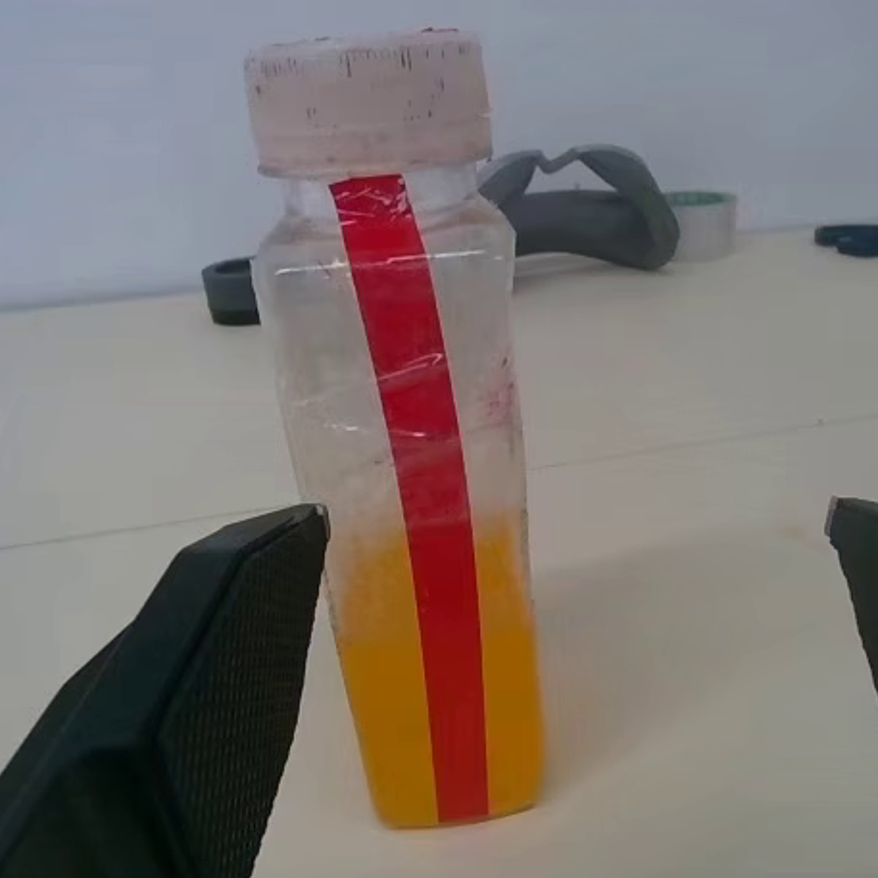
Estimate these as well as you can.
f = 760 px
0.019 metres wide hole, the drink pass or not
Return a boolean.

false

